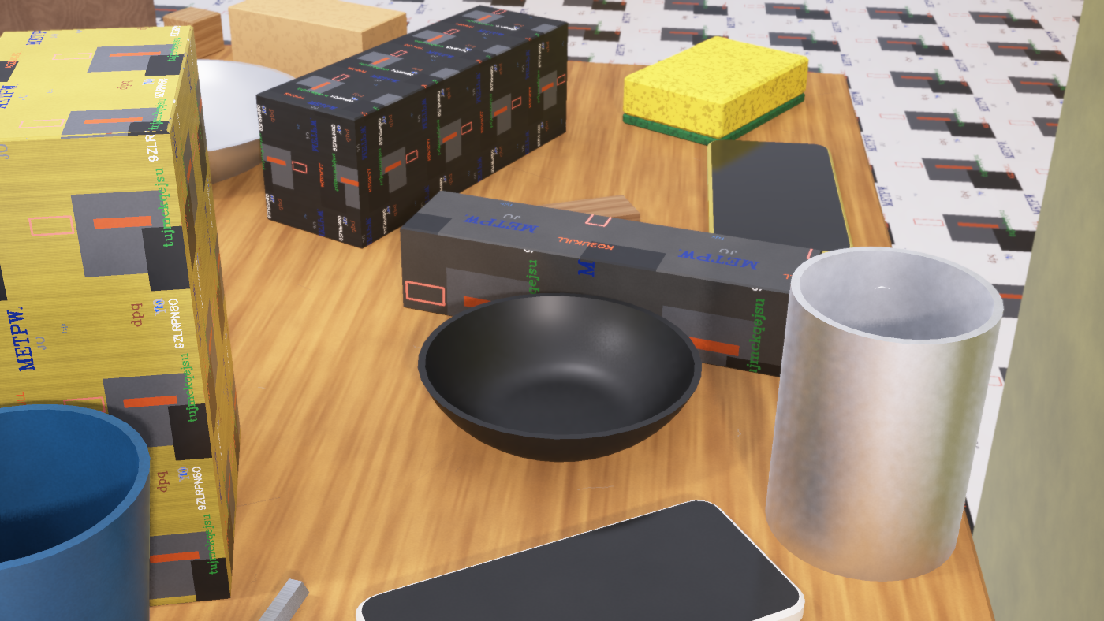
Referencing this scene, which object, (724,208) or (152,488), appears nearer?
(152,488)

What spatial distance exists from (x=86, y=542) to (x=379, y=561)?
148mm

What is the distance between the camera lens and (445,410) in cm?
51.4

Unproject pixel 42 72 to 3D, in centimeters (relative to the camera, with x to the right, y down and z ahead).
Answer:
(-16.0, -7.5, 41.9)

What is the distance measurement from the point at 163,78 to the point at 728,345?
281 mm

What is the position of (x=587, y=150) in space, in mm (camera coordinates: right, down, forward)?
(22, -99, 826)

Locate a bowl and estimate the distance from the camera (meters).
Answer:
(559, 374), 0.584 meters

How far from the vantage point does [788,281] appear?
0.580m

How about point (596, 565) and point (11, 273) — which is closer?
point (11, 273)

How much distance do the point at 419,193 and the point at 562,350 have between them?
179 mm

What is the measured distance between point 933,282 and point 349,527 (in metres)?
0.232

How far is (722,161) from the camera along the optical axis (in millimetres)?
790

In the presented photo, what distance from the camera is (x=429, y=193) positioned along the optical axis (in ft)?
2.420

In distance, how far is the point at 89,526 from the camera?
410mm

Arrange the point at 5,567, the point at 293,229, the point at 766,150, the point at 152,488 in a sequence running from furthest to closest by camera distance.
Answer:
1. the point at 766,150
2. the point at 293,229
3. the point at 152,488
4. the point at 5,567

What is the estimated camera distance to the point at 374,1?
11.143 feet

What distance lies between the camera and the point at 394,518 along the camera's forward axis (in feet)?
1.639

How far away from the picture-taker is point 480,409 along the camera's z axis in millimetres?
557
